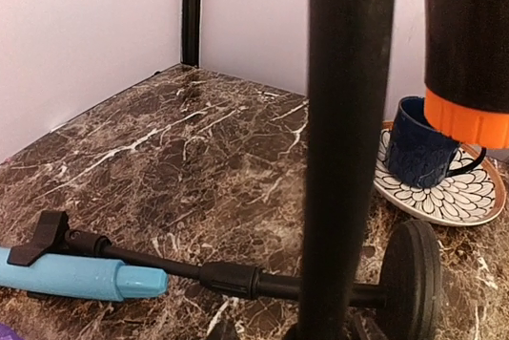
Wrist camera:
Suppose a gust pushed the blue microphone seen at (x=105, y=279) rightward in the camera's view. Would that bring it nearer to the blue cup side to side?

yes

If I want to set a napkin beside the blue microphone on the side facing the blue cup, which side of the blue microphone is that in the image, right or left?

right

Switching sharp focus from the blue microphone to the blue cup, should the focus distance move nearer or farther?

farther

